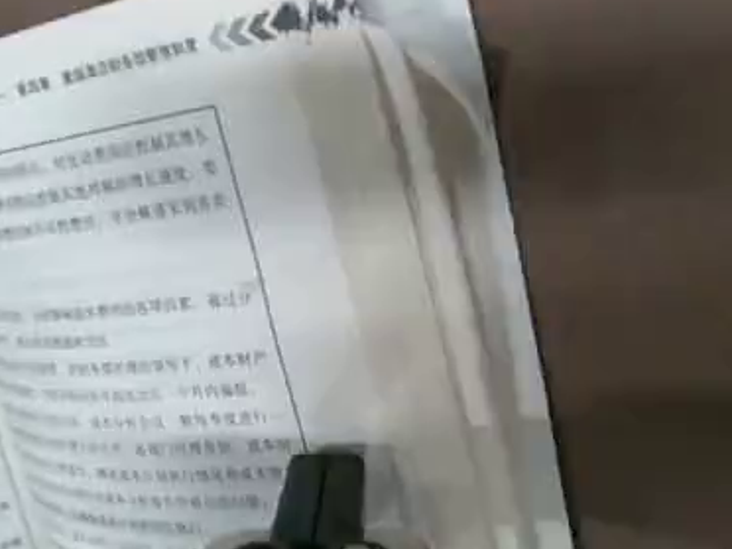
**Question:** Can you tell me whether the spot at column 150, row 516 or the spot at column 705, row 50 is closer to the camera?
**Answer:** spot at column 705, row 50

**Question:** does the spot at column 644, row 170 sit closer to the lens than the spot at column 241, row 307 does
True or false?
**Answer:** true

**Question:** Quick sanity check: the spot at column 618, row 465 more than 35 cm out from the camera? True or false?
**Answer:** false

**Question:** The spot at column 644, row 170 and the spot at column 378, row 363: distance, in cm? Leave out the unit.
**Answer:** 6.4

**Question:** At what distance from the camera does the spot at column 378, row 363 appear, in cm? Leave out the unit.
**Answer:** 15.8

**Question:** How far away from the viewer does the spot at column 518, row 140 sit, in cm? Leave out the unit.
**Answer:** 14.2

